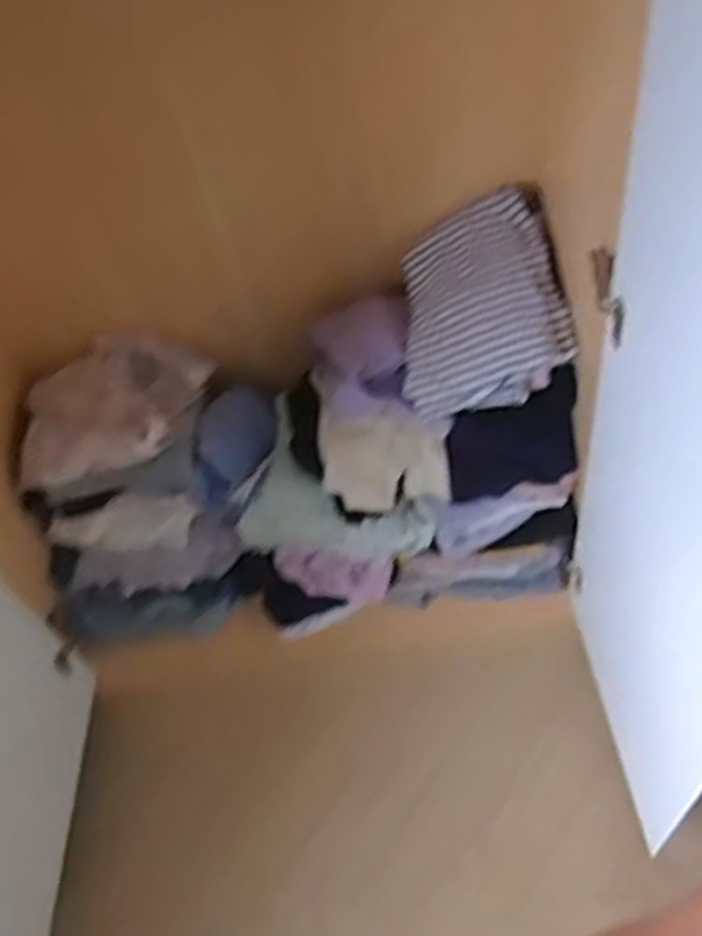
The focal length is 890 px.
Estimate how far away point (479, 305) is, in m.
1.234
